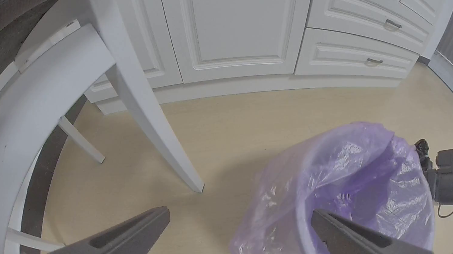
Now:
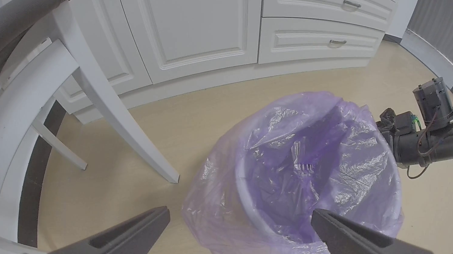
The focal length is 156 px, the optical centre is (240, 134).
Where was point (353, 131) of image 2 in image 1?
[402, 168]
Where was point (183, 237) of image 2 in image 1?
[202, 250]
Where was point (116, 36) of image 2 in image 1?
[151, 28]
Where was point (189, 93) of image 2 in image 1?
[220, 97]
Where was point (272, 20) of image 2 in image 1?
[315, 31]
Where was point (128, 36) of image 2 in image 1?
[163, 30]
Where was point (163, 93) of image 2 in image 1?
[192, 93]
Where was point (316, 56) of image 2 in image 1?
[352, 73]
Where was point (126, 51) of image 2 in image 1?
[160, 45]
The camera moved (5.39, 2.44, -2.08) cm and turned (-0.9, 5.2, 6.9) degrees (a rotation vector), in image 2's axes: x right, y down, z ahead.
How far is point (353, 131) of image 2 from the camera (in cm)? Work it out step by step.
In image 1: (402, 168)
Lens distortion: too large to triangulate
Depth by eye ≈ 20.2 cm
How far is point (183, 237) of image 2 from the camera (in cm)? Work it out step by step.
In image 1: (202, 250)
Lens distortion: too large to triangulate
Depth by eye ≈ 31.5 cm
